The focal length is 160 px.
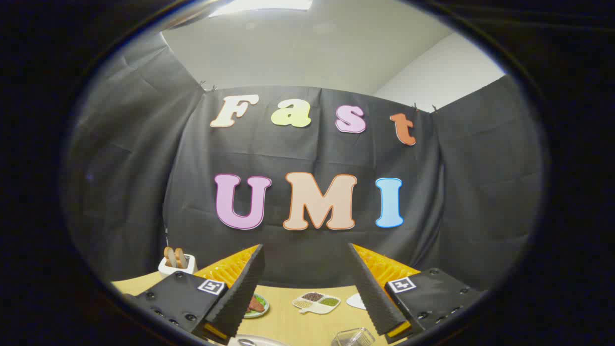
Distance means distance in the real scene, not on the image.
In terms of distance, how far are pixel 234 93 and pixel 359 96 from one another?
902mm

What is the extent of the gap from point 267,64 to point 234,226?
84.41 inches

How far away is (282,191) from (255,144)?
332 mm

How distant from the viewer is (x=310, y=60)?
1.586 m

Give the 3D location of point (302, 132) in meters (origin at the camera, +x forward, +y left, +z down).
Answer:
(0.872, 0.030, -0.253)

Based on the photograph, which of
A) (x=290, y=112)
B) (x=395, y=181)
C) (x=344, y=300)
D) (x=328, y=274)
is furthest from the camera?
(x=290, y=112)

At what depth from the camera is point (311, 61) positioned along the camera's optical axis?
160.1 centimetres

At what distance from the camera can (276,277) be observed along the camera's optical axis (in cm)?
62.1

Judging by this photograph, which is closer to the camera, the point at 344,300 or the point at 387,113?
the point at 344,300

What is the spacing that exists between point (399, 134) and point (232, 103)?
113.3cm

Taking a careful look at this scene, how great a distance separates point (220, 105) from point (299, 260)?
119.9 cm

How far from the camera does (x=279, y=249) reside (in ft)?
2.186

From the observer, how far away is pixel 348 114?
93.4 centimetres

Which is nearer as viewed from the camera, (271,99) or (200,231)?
(200,231)

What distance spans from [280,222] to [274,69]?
2.123m

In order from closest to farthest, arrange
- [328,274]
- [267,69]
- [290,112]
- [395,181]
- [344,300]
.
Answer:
[344,300], [328,274], [395,181], [290,112], [267,69]

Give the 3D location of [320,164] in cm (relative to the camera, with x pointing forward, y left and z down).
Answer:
(81.5, -6.7, -5.1)

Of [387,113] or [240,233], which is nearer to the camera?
[240,233]

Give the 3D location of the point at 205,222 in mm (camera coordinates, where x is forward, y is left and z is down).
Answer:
(682, 529, 283)

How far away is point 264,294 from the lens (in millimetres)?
480

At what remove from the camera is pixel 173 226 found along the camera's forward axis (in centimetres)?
65.5

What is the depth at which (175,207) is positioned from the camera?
694 millimetres

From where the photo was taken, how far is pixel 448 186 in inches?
28.88
